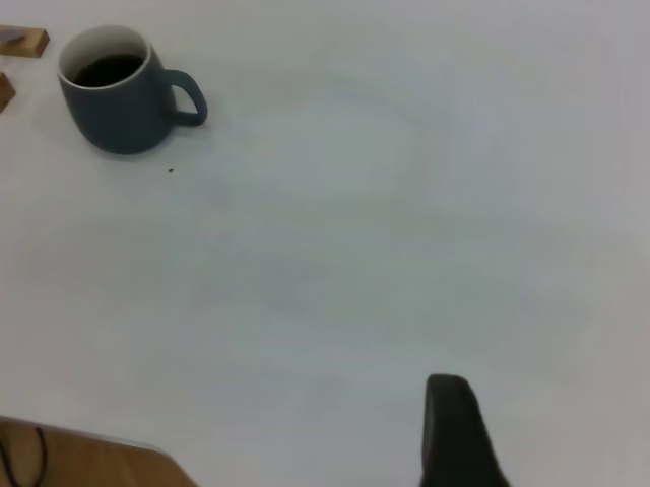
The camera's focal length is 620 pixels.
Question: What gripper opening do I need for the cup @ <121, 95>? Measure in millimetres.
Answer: 95 mm

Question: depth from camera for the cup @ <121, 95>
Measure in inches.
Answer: 21.2 in

